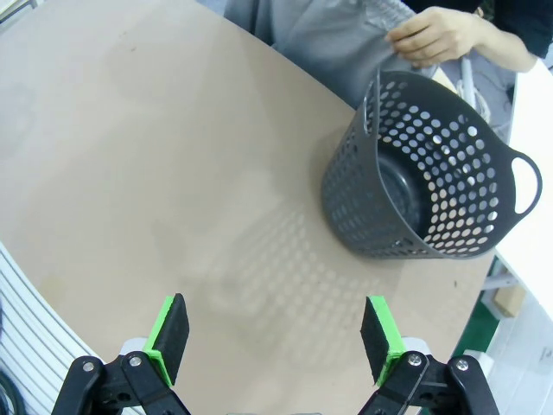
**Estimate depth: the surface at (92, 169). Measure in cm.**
roughly 42.0 centimetres

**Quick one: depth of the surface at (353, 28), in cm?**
roughly 44.9 centimetres

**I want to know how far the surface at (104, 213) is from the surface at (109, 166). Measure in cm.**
roughly 7.4 centimetres

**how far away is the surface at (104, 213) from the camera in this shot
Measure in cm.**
roughly 41.0 centimetres

